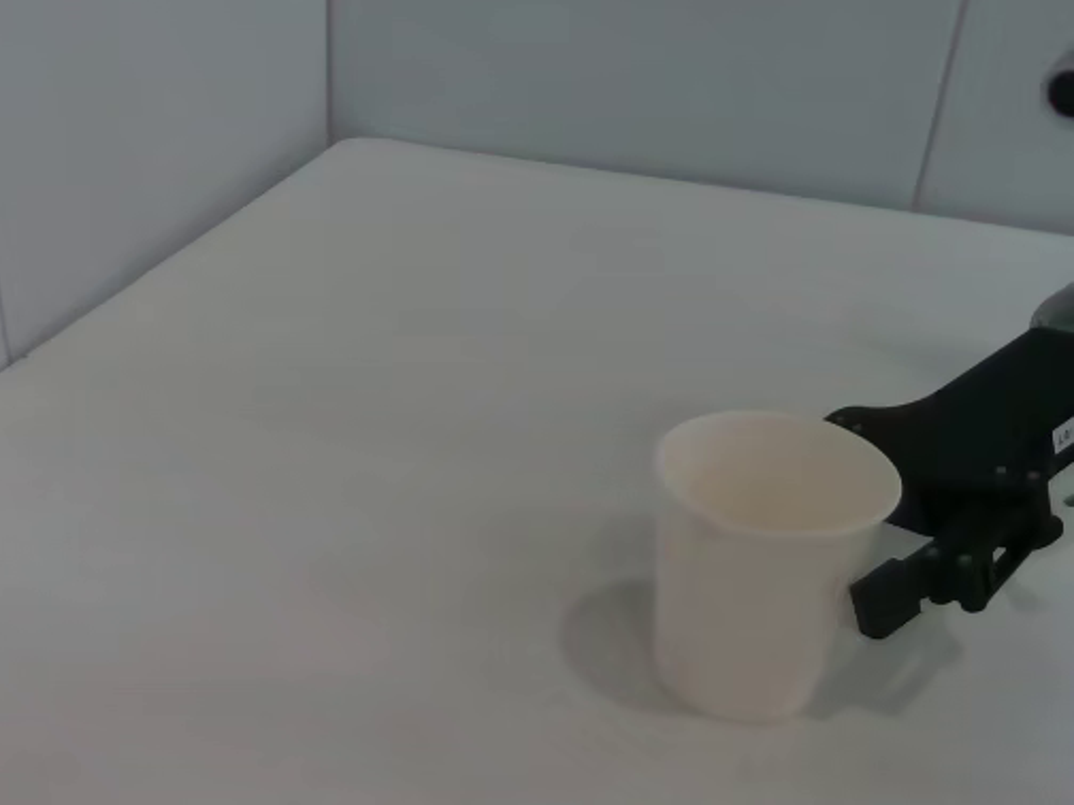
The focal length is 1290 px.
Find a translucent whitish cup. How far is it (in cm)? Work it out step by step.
Location: (778, 501)
Edge pixels: (778, 414), (778, 718)
Apparent size = 718 − 414 = 304 px
Actual size ≈ 9.8 cm
Distance = focal length × actual size / apparent size = 1290 × 9.8 / 304 = 41.6 cm
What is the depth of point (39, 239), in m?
0.61
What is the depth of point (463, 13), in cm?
86.2
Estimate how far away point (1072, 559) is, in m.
0.51
